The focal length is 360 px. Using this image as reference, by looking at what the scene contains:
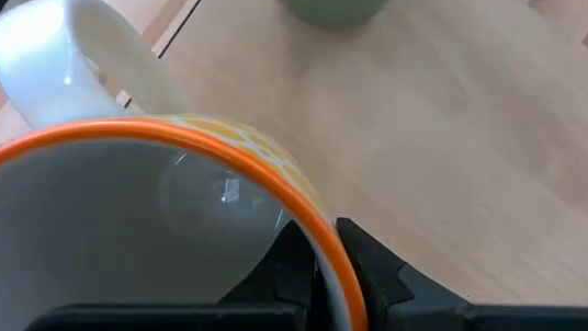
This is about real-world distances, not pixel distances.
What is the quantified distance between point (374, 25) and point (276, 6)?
0.171ft

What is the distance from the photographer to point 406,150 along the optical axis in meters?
0.19

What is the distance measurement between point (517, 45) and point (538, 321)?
19.4cm

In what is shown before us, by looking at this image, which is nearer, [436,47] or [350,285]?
[350,285]

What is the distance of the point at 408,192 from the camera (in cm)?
18.6

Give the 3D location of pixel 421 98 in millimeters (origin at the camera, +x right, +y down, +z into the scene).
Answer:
(67, -35, 187)

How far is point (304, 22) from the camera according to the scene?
7.37 inches

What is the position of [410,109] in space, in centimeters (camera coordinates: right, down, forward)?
(6.1, -2.9, 18.7)

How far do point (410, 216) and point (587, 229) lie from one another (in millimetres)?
94

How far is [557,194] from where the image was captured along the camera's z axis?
0.19 m

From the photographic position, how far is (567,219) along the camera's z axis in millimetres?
186

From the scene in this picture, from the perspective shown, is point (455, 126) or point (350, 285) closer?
point (350, 285)

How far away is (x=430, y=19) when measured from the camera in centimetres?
18.7

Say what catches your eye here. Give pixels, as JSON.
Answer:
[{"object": "white handle", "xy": [61, 48]}]

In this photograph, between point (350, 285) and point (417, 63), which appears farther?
point (417, 63)

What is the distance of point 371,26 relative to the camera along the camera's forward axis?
187 mm

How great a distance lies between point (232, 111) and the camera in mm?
187

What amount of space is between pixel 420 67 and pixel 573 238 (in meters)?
0.12
